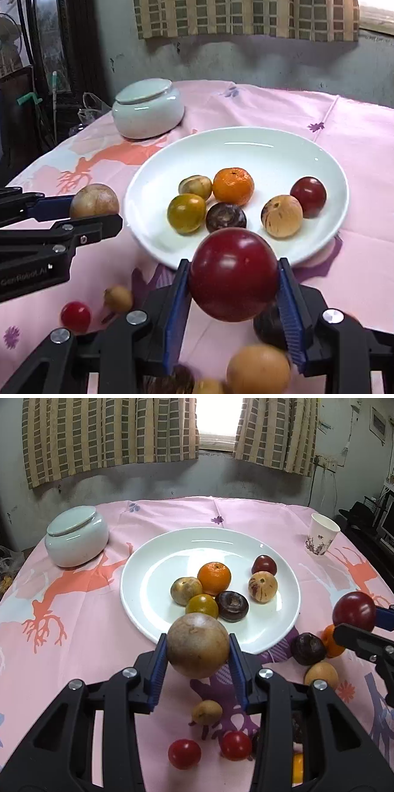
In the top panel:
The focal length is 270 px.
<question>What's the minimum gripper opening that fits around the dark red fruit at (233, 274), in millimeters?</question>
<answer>About 39 millimeters, judging by the image.</answer>
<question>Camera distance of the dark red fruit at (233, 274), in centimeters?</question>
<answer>Roughly 9.7 centimeters.</answer>
